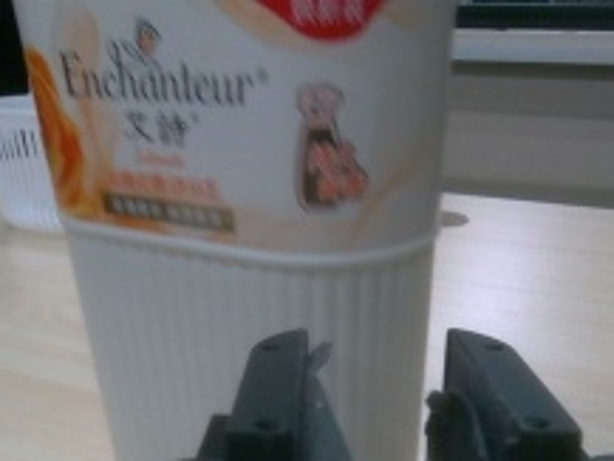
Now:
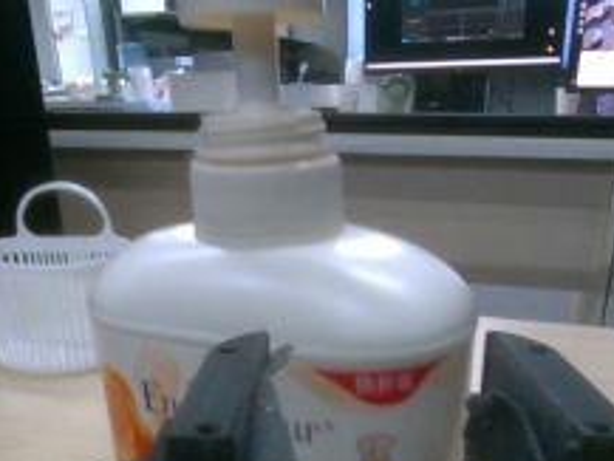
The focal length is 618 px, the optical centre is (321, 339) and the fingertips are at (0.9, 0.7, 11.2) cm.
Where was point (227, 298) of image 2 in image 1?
out of view
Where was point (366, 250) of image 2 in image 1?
out of view
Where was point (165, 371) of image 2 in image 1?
[83, 36]
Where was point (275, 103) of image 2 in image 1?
out of view
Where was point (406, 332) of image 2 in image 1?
out of view
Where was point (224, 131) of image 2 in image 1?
out of view
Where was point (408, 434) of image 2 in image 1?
[360, 87]
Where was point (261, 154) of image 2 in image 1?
out of view
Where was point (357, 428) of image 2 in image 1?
[296, 75]
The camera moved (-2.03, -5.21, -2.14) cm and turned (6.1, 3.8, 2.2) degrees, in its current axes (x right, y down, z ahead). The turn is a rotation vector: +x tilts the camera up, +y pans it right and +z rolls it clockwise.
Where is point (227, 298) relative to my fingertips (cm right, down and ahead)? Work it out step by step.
Match in image 1: out of view, so can't triangulate
Depth ≈ 13.3 cm
Right of the camera = (x - centre x) * depth / focal length = (227 - 321) * 13.3 / 618 = -2.0 cm
Down from the camera = (y - centre y) * depth / focal length = (298 - 339) * 13.3 / 618 = -0.9 cm
Offset = (right, down, depth) - fingertips = (-2.0, -0.9, 13.3) - (0.9, 0.7, 11.2) = (-2.9, -1.6, 2.1) cm
Between the fingers? no
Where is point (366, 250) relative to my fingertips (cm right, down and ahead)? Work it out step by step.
Match in image 1: out of view, so can't triangulate
Depth ≈ 13.8 cm
Right of the camera = (x - centre x) * depth / focal length = (366 - 321) * 13.8 / 618 = 1.0 cm
Down from the camera = (y - centre y) * depth / focal length = (250 - 339) * 13.8 / 618 = -2.0 cm
Offset = (right, down, depth) - fingertips = (1.0, -2.0, 13.8) - (0.9, 0.7, 11.2) = (0.1, -2.7, 2.6) cm
Between the fingers? no
